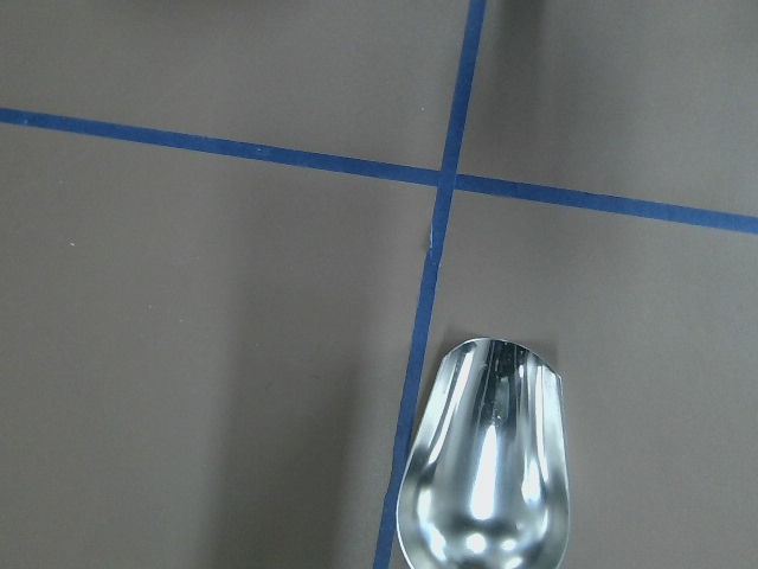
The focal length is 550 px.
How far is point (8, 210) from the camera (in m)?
0.374
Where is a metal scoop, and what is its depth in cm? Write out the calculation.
Pixel: (482, 500)
Opposite edges: (411, 453), (564, 453)
Size in pixels = 564 − 411 = 153 px
Actual size ≈ 9.1 cm
Distance from the camera = focal length × actual size / size in pixels = 550 × 9.1 / 153 = 32.7 cm
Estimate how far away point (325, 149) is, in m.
0.352
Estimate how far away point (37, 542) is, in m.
0.379
